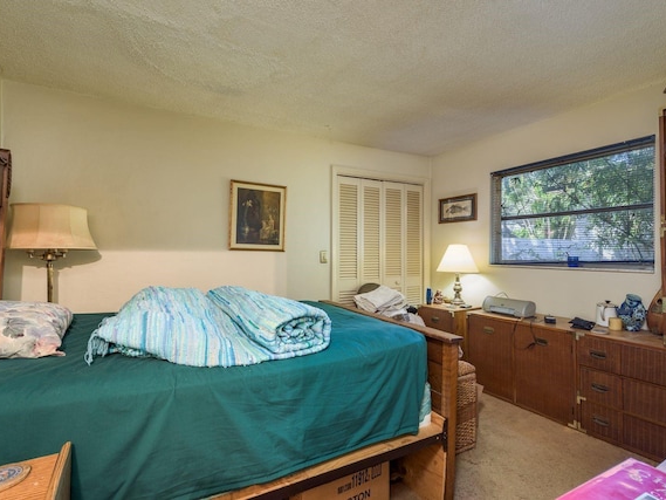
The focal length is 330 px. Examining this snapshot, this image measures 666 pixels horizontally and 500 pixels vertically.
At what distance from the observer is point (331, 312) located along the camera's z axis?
223 cm

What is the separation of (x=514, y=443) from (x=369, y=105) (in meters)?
2.60

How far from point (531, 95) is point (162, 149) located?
2.89 metres

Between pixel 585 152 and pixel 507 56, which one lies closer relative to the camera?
pixel 507 56

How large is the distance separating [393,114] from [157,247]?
2225 millimetres

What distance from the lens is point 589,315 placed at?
8.39ft

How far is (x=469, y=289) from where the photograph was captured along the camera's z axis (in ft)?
11.5

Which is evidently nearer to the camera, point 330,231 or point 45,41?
point 45,41

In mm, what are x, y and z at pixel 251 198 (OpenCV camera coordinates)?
(-737, -467, 3048)

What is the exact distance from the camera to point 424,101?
255 centimetres

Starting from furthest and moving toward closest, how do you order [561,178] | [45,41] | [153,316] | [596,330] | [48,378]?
[561,178] > [596,330] > [45,41] > [153,316] > [48,378]

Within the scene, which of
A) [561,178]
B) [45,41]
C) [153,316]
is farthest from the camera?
[561,178]

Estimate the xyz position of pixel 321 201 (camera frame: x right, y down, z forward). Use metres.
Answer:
(-0.11, -0.49, 3.39)

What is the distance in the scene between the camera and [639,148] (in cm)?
234

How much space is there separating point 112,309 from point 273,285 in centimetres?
125

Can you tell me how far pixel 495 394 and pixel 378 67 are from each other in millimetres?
2701

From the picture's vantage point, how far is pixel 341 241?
348 cm

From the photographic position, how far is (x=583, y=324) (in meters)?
2.33

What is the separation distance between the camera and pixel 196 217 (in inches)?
112

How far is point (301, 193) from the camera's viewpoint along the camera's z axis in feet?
10.8

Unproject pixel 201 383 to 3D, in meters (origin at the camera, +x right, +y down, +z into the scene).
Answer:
(-0.44, 0.45, 1.13)

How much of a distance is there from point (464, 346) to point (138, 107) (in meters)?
3.41

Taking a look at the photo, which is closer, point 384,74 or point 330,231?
point 384,74
